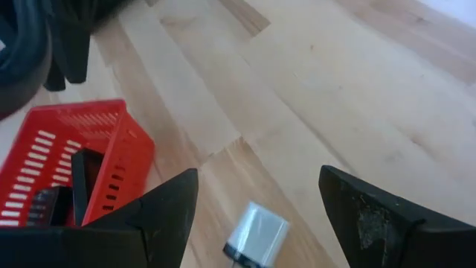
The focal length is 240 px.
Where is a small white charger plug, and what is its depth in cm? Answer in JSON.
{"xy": [256, 232], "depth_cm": 13.7}
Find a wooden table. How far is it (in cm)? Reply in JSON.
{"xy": [357, 89], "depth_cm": 17.9}
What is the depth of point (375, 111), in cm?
16.8
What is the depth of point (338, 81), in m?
0.19
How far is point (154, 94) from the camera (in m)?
0.25
